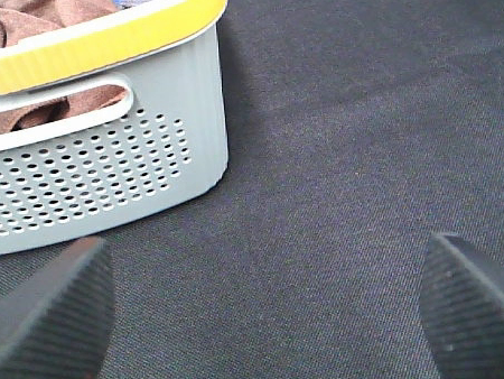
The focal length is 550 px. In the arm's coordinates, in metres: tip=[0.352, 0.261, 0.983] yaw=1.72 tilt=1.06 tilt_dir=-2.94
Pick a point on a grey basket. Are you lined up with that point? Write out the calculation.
Grey basket: at (78, 178)
Going straight down, the gripper lands: below the image
Offset right in the image ~ -0.130 m
Offset up in the image ~ 0.150 m
Image right, in the arm's axes = (cos(yaw), sin(yaw)) = (cos(1.72), sin(1.72)) = (-0.149, 0.989)
Image up, in the arm's axes = (-sin(yaw), cos(yaw)) = (-0.989, -0.149)
Move = offset right * image right + offset up * image up = -0.130 * (-0.149, 0.989) + 0.150 * (-0.989, -0.149) = (-0.129, -0.151) m
Target = tip + move = (0.352, 0.261) + (-0.129, -0.151) = (0.223, 0.110) m
Length of the move = sqrt((-0.129)**2 + (-0.151)**2) = 0.199 m
Lined up (within 0.02 m)? 0.199 >= 0.02, so no
